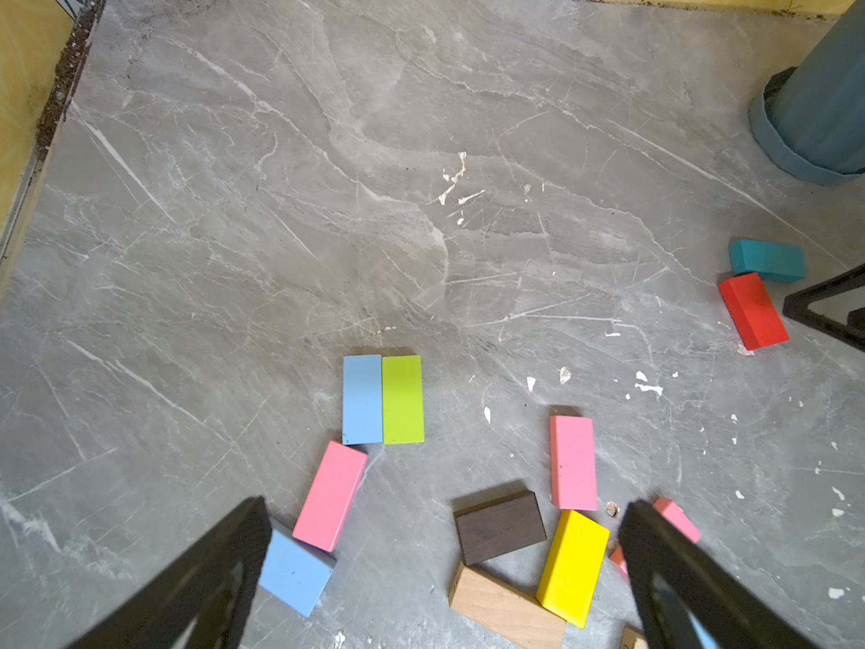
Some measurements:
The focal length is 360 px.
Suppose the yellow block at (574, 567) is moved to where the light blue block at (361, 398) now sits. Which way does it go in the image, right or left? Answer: Left.
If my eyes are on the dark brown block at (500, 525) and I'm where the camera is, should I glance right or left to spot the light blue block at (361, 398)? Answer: Left.
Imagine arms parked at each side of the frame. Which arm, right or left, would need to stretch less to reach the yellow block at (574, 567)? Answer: Right.
